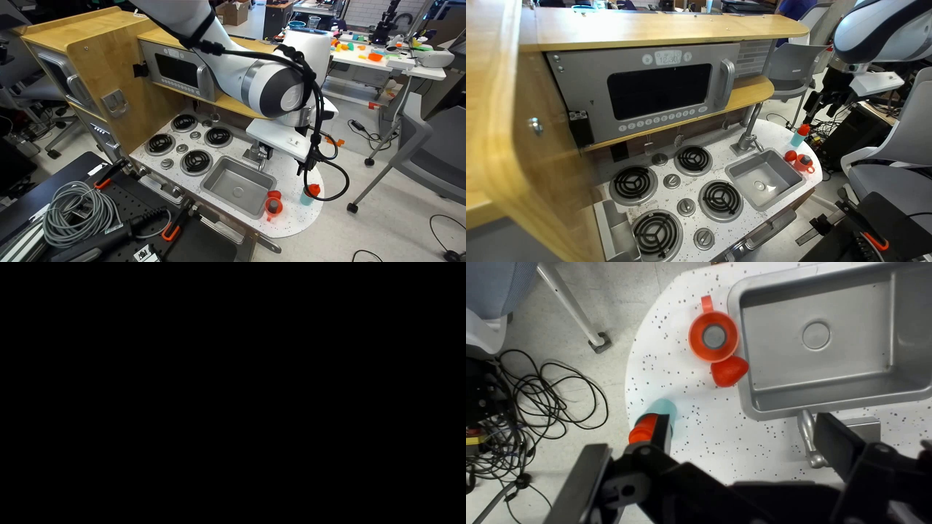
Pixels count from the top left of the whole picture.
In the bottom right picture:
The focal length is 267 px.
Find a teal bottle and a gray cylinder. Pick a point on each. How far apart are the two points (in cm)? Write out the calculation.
Teal bottle: pixel (665, 408), depth ≈ 36.4 cm
Gray cylinder: pixel (714, 336), depth ≈ 29.1 cm
Offset in the image plane ≈ 10.4 cm
Depth offset = 36.4 - 29.1 = 7.3 cm
Distance = √(offset in the image plane² + depth offset²) = √(10.4² + 7.3²) = 12.7 cm
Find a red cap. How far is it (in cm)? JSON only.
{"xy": [643, 429], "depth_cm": 29.9}
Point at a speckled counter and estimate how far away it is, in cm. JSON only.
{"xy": [706, 415], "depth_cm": 38.2}
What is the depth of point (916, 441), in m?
0.377
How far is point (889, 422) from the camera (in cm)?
36.6
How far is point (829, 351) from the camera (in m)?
0.399
